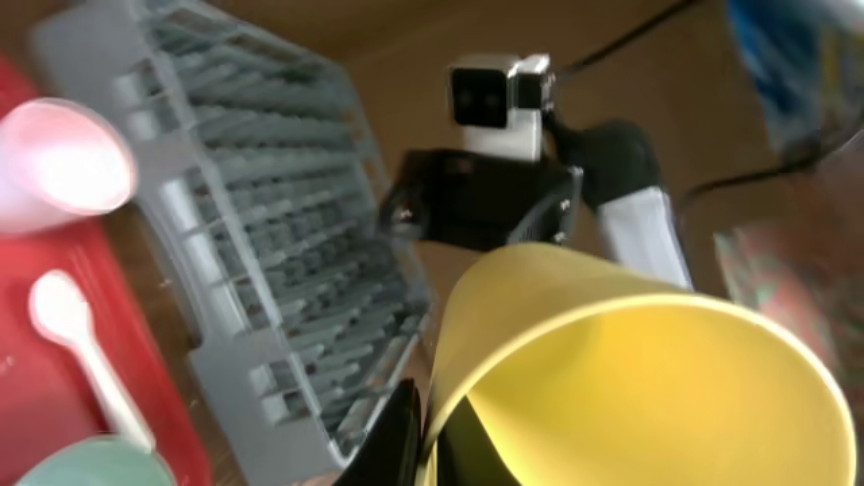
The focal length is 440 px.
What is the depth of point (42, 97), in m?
0.357
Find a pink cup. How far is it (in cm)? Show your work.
Location: (68, 161)
Endpoints: (68, 101), (68, 222)
Span in pixels = 222 - 101 = 121 px
Physical span ≈ 7.9 cm
Distance = focal length × physical span / span in pixels = 440 × 7.9 / 121 = 28.7 cm
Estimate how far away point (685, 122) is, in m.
0.837
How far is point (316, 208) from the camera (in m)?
0.675
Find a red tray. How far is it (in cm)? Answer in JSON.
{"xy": [51, 417], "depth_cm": 29.2}
